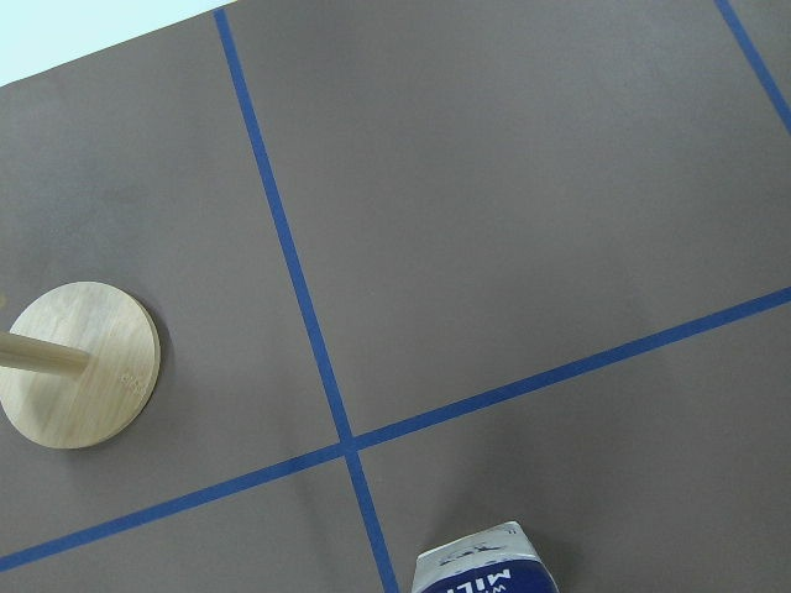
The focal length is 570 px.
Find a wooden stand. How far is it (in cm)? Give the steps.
Location: (80, 366)
Endpoints: (80, 282), (80, 447)
Size in the image = 447 - 282 = 165 px
True size ~ 12.7 cm
Depth = focal length * true size / size in the image = 570 * 12.7 / 165 = 43.9 cm
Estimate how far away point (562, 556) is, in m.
0.389
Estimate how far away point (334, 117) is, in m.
0.478
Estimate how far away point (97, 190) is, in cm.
48.4
